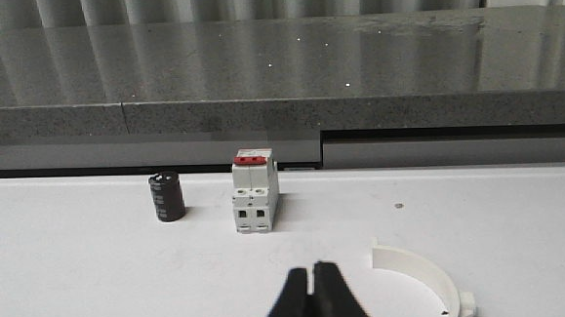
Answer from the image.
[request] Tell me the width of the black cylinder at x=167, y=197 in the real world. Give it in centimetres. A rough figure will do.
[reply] I'd say 3 cm.
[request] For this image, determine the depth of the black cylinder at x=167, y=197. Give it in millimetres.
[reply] Around 493 mm.
